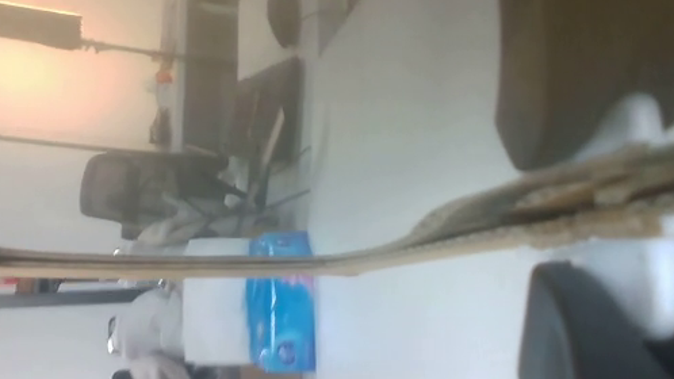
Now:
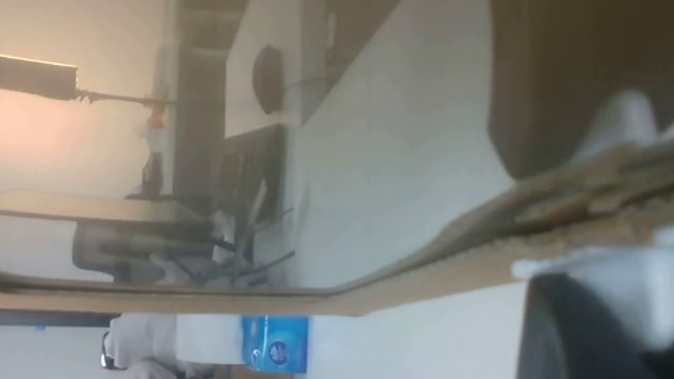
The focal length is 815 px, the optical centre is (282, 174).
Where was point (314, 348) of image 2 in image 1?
[322, 346]
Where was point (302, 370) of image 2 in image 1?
[311, 367]
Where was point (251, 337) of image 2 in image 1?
[258, 337]
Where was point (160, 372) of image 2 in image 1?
[169, 367]
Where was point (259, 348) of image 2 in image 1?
[267, 347]
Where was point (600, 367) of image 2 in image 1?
on the gripper
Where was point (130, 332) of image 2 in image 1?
[136, 327]
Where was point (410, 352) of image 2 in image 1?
[423, 373]
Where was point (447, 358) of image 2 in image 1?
out of view
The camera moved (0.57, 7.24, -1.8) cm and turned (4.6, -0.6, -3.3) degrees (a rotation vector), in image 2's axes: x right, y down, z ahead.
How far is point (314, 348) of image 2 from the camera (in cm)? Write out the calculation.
Match in image 1: (322, 346)
Lens distortion: small
With the camera's turn undone = (322, 346) rotated by (-4.6, 0.6, 3.3) degrees = (319, 418)
Disparity in y = 418 - 348 = 70 px
Pixels from centre = 418 - 174 = 244 px
Depth = (focal length × move down - pixels from centre × move ahead) / disparity = (815 × 7.24 - 244 × (-1.8)) / 70 = (5900.6 - (-439.2)) / 70 = 6339.8 / 70 = 90.6 cm
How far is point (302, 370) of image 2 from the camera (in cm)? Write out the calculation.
Match in image 1: (311, 367)
Lens distortion: small
With the camera's turn undone = (311, 367) rotated by (-4.6, 0.6, 3.3) degrees = (307, 439)
Disparity in y = 439 - 370 = 69 px
Pixels from centre = 439 - 174 = 265 px
Depth = (focal length × move down - pixels from centre × move ahead) / disparity = (815 × 7.24 - 265 × (-1.8)) / 69 = (5900.6 - (-477)) / 69 = 6377.6 / 69 = 92.4 cm
